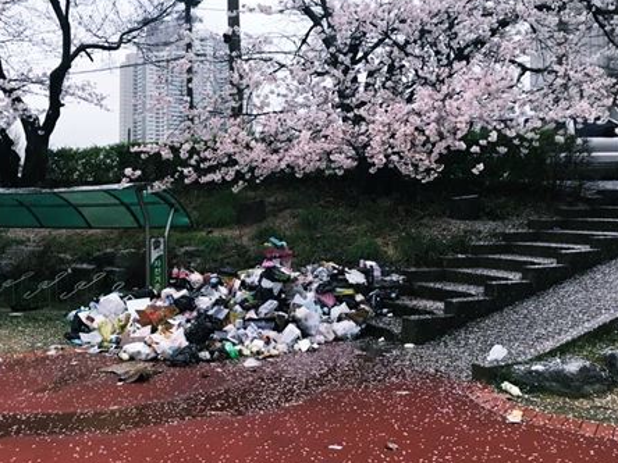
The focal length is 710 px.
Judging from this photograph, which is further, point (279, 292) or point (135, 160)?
point (135, 160)

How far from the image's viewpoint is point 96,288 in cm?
1062

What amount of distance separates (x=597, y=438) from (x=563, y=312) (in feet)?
8.64

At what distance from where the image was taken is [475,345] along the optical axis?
686 centimetres

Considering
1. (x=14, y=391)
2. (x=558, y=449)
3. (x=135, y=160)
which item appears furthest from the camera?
(x=135, y=160)

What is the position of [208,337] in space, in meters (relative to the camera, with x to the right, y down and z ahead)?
(-1.03, 1.08, 7.38)

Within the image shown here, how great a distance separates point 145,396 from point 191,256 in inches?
202

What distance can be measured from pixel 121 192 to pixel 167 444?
17.2ft

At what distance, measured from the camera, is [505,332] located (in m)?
6.93

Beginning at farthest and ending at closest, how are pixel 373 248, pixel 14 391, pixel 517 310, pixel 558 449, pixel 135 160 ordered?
pixel 135 160 > pixel 373 248 > pixel 517 310 > pixel 14 391 > pixel 558 449

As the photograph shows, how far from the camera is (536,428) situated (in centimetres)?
474

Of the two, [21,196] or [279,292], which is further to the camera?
[21,196]

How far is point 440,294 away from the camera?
27.6 ft

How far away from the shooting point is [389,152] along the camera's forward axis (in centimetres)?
976

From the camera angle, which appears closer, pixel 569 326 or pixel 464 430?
pixel 464 430

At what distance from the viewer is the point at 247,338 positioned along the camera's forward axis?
7.52 m

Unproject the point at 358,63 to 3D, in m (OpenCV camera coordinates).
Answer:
(0.73, -2.49, 10.43)

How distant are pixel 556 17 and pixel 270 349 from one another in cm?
670

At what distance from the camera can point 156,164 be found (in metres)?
14.2

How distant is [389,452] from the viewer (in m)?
4.37

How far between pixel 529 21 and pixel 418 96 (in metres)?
2.43

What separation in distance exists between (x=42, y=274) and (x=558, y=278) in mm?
7841

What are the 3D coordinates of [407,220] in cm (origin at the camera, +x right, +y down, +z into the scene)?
(152, -17, 1098)
